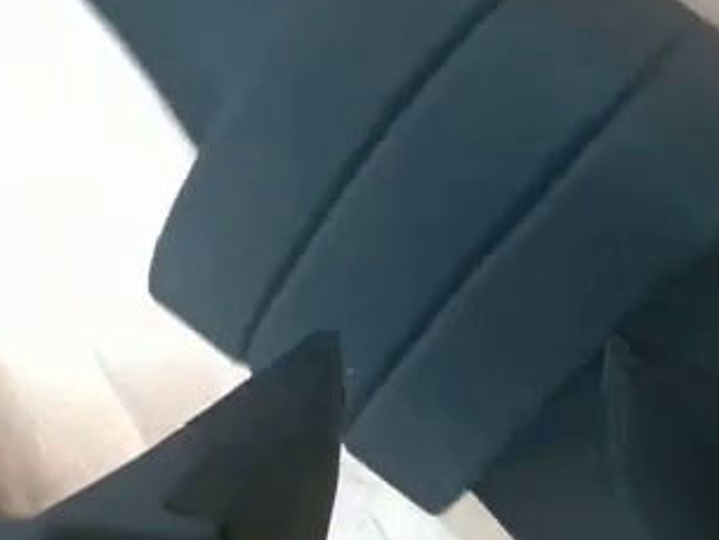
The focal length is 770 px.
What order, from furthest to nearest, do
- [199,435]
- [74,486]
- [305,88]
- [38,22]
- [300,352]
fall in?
[74,486] > [38,22] > [305,88] > [300,352] > [199,435]

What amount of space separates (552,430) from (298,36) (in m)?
0.09

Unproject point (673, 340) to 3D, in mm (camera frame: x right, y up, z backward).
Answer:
(53, -12, -127)

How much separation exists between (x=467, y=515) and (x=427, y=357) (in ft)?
0.21

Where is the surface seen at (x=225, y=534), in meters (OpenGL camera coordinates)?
(-0.010, -0.021, -0.061)

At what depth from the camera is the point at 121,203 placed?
0.23 meters

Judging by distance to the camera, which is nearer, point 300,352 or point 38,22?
point 300,352

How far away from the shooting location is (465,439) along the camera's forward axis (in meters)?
0.14

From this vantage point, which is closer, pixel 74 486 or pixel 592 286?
pixel 592 286

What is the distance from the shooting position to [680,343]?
0.13 metres

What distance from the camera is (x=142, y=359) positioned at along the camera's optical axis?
24.4 cm

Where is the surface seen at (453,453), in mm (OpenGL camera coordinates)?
(17, -33, -136)

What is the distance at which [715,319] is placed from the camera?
0.12m

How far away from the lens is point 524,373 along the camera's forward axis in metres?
0.13

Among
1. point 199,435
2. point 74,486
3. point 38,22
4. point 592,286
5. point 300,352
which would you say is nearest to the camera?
point 199,435

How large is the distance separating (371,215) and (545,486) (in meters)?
0.06

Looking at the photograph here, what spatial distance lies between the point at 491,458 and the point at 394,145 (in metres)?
0.06

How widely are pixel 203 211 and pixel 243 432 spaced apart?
8.7 cm

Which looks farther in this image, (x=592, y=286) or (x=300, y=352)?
(x=592, y=286)

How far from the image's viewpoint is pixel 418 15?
13.0cm

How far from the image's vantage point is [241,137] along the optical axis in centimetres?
14.9

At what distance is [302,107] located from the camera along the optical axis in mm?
142

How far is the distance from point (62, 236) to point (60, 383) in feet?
0.18
